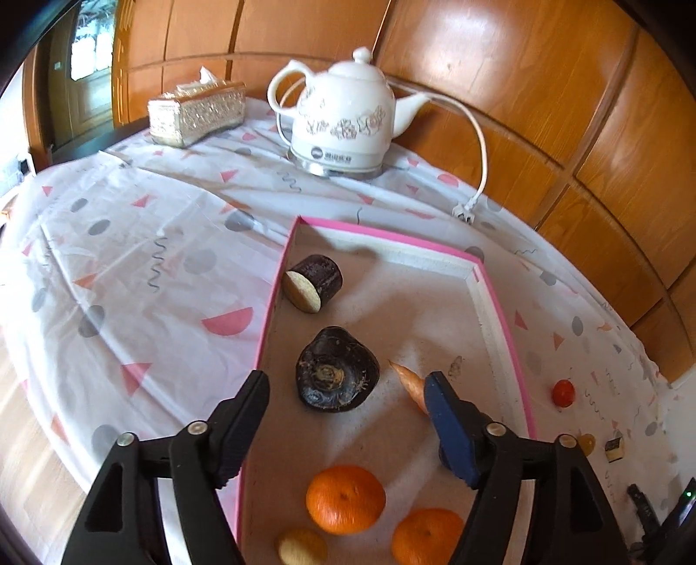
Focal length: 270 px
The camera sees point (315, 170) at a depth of 34.3 cm.
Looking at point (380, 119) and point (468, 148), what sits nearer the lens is point (380, 119).
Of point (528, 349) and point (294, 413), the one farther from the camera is point (528, 349).
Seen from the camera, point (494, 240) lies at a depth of 35.7 cm.
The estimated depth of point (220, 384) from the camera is 14.9 cm.
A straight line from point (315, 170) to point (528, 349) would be 35.5 cm long.
